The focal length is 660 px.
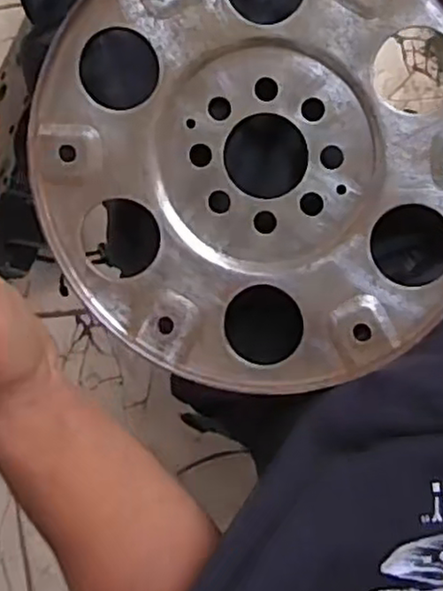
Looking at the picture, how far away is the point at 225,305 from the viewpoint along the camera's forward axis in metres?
0.40

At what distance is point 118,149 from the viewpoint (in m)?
0.39

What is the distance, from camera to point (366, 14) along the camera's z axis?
1.119 feet

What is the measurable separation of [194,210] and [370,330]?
0.12 m

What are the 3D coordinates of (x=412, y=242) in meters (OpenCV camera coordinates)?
(0.123, -0.034, 0.412)

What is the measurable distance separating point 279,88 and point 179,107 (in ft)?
0.20

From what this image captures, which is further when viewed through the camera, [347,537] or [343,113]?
[343,113]

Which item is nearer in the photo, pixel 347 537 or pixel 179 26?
pixel 347 537

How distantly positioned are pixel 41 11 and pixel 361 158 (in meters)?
0.21

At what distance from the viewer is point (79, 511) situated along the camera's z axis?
14.89 inches

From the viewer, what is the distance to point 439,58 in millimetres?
743

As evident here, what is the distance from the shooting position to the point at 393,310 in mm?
375

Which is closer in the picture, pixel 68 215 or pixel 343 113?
pixel 343 113

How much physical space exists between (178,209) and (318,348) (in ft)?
0.38

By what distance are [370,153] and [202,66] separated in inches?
4.31

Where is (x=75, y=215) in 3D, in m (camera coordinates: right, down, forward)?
(-0.085, -0.050, 0.406)

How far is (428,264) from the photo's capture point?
0.38 m

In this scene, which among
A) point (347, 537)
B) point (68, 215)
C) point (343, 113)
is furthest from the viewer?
point (68, 215)

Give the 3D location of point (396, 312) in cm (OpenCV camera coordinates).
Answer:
(10.1, 0.9, 37.4)

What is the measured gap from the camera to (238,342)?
46.5 cm

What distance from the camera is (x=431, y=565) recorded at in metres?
0.28

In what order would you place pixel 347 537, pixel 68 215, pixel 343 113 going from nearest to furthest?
pixel 347 537 → pixel 343 113 → pixel 68 215

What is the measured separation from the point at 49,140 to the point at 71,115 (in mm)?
20
